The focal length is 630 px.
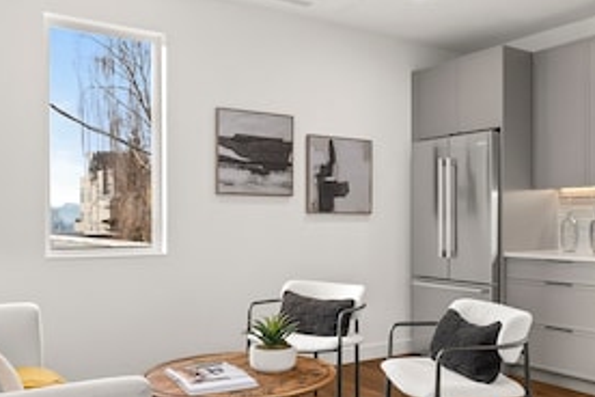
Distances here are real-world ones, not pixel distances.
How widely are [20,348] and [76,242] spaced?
3.90ft

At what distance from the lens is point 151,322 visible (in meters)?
4.33

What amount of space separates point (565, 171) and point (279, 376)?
114 inches

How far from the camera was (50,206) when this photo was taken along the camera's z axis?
416 centimetres

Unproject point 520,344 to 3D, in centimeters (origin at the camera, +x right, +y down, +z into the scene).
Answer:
(98, 64, 265)

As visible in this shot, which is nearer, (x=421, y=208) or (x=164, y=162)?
(x=164, y=162)

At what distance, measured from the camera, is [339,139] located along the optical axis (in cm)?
515

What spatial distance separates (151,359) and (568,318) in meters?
2.86

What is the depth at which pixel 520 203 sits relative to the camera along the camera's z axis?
4.72 m

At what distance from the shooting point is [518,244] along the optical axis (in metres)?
4.68

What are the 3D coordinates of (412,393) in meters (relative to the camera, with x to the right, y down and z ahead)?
(0.49, 0.83, 2.60)

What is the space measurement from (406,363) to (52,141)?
2672mm

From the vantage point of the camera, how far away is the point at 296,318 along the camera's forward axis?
4.02 meters

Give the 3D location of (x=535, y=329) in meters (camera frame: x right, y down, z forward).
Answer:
(1.77, 0.97, 4.47)

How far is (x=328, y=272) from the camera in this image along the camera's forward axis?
200 inches

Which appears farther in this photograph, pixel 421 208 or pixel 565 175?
pixel 421 208

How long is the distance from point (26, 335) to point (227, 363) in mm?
970

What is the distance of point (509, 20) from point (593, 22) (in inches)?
25.1

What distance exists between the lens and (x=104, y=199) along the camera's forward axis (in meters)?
4.38

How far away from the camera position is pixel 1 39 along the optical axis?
3978mm

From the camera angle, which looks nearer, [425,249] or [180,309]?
[180,309]
